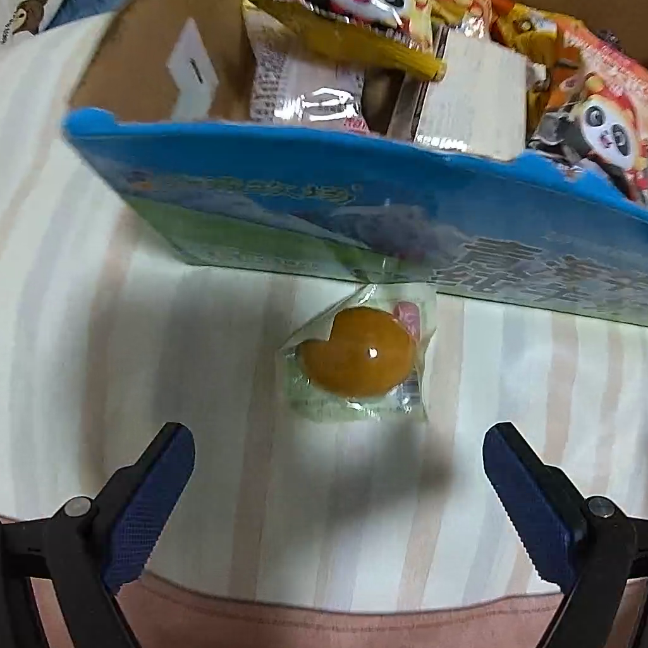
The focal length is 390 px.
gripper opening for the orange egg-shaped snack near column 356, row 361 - 4.2 centimetres
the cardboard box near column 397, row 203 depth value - 8.7 centimetres
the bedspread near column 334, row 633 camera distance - 13.9 centimetres
